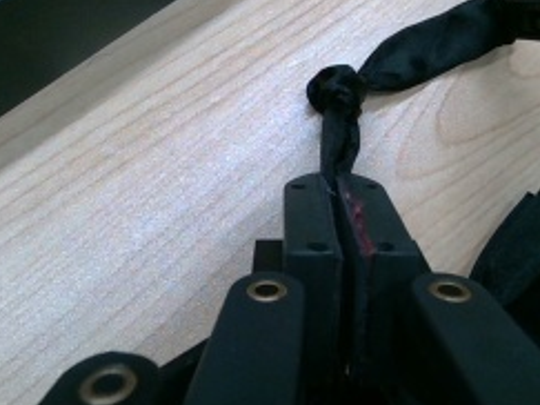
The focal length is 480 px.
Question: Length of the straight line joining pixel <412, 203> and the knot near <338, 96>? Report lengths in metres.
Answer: Approx. 0.033 metres.

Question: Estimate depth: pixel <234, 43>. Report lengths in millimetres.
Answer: Approx. 134 millimetres.

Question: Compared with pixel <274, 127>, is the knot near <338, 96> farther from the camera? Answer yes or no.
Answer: No.

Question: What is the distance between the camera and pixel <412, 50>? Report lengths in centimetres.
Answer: Approx. 11.6 centimetres.

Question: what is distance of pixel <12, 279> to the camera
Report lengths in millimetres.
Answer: Approx. 112 millimetres.

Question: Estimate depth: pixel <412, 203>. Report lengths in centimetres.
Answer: Approx. 11.6 centimetres.

